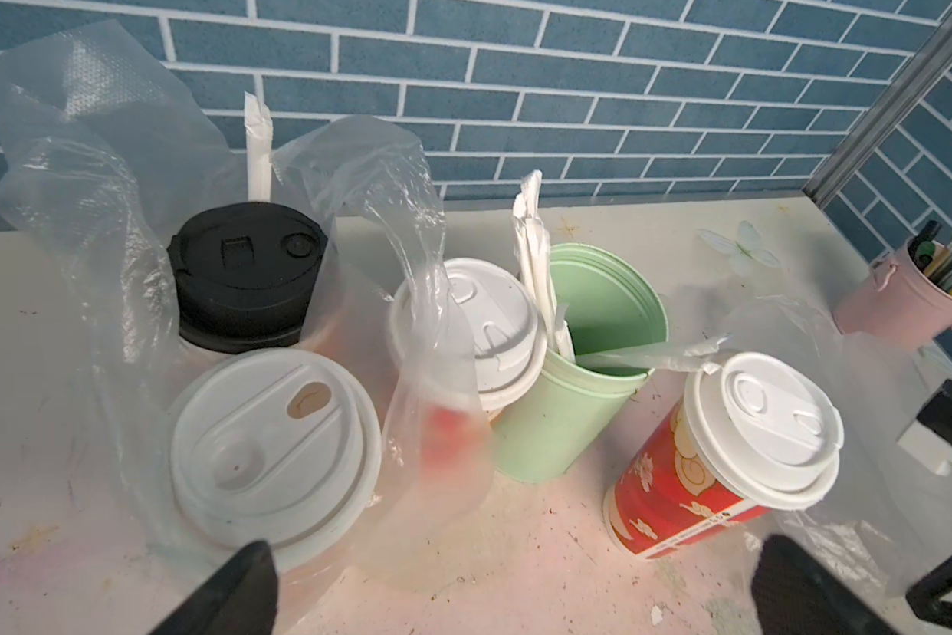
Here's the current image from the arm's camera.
If you counted objects on each side of the photo's vertical midline, which side's count, left or right, would leave out the white-lidded red cup at <740, 454>?
Answer:
left
One person says the white-lidded red cup at <740, 454> is left of the mint-green cylinder at <550, 425> in the camera view; another says right. Which word did the correct person use: left or right?
Answer:
right
